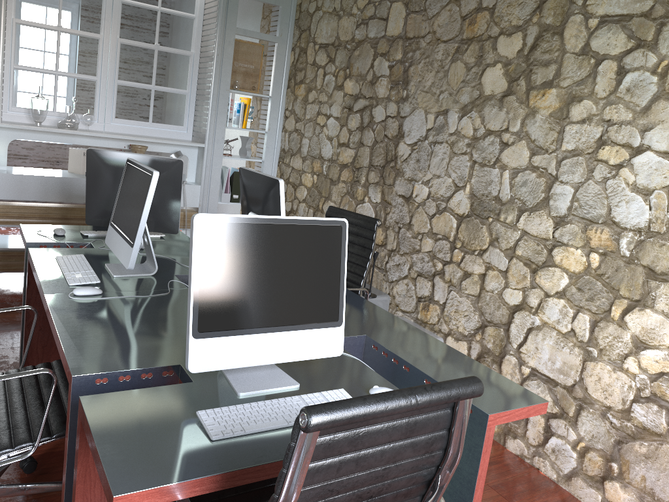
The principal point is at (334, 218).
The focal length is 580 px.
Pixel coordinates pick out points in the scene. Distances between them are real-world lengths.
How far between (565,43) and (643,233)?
3.17ft

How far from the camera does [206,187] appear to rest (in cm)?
488

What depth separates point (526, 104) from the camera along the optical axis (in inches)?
114

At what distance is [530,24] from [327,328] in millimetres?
2021

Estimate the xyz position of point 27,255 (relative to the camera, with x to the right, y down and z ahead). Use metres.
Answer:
(-1.52, 0.18, 2.85)

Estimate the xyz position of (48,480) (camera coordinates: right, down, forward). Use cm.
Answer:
(-111, 101, 224)

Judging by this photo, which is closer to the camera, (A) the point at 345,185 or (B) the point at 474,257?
(B) the point at 474,257

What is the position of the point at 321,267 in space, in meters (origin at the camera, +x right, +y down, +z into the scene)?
(-0.04, 0.14, 1.71)

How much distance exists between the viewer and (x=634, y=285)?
2412mm

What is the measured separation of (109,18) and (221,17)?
0.87 m

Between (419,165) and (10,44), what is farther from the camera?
(10,44)

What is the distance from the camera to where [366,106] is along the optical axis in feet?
13.4

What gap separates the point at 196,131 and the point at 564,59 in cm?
321

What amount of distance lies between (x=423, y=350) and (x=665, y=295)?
1027 millimetres

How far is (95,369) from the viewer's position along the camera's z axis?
5.29 ft

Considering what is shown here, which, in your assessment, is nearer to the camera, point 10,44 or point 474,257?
point 474,257

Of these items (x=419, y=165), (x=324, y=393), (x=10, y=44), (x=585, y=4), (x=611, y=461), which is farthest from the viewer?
(x=10, y=44)

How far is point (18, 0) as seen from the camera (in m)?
4.24

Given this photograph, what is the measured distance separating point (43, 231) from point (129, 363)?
1.76 metres

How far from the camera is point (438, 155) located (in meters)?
3.43

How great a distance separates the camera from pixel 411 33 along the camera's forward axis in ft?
12.1

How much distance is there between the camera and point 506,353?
9.70ft

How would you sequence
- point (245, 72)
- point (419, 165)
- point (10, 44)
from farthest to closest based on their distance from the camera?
point (245, 72) > point (10, 44) > point (419, 165)
